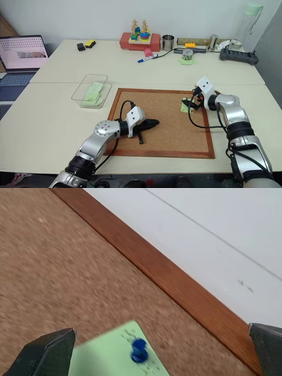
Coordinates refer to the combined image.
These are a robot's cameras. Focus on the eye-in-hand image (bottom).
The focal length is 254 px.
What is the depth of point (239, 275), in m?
0.161
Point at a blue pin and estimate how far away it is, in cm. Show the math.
Location: (139, 351)
Edges: (139, 338), (139, 362)
Size in the image = 362 − 338 = 24 px
True size ≈ 1.1 cm
Depth = focal length × true size ÷ size in the image = 254 × 1.1 ÷ 24 = 11.6 cm
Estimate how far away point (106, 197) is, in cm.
19.3
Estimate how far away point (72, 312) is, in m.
0.125
